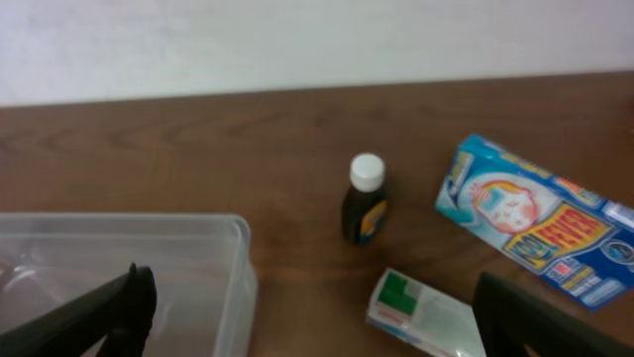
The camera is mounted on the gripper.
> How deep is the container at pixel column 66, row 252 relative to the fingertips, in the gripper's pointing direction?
~22.0 cm.
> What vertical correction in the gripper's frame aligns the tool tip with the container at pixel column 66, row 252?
15.7 cm down.
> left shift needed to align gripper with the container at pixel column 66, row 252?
Yes.
